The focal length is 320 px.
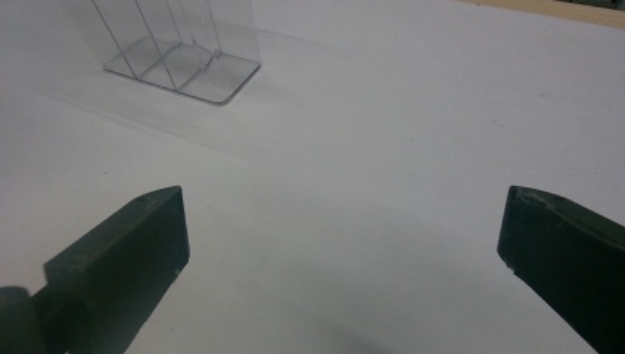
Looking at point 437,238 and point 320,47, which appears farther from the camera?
point 320,47

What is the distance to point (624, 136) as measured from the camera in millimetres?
206

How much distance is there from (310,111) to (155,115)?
11.3 centimetres

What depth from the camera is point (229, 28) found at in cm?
21.2

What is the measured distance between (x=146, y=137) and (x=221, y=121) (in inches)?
2.04

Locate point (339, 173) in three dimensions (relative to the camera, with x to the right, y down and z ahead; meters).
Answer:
(0.017, -0.002, 0.195)

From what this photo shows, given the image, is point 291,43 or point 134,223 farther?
point 291,43

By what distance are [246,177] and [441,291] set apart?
12.2 cm

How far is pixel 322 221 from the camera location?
175 millimetres

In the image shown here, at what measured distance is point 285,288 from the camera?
0.154m

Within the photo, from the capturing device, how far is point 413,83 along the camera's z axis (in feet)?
0.804

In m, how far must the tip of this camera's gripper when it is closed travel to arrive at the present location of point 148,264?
0.062

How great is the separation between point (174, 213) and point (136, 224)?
15 millimetres

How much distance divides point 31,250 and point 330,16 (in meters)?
0.292

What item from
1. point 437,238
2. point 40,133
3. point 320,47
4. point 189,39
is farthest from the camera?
point 320,47

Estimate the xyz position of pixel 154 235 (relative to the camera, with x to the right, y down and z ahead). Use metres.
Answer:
(-0.037, 0.014, 0.075)

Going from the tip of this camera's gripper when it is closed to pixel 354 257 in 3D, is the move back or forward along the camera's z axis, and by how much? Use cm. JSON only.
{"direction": "forward", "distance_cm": 5.0}

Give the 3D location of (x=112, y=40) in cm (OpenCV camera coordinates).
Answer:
(-14.4, -9.8, 22.9)

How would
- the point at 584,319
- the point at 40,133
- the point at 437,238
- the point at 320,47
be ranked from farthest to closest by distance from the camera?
the point at 320,47, the point at 40,133, the point at 437,238, the point at 584,319

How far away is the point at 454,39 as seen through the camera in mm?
280

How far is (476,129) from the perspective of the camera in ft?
0.701

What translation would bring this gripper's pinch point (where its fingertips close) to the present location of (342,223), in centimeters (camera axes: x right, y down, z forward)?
(0.8, 1.9, 6.2)

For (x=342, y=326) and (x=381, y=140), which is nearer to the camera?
(x=342, y=326)

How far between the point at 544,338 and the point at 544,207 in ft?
0.343

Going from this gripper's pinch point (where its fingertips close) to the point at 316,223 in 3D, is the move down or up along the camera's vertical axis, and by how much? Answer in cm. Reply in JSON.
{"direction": "down", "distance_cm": 1.9}

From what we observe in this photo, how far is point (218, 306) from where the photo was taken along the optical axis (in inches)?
5.90

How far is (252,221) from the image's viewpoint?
177 mm
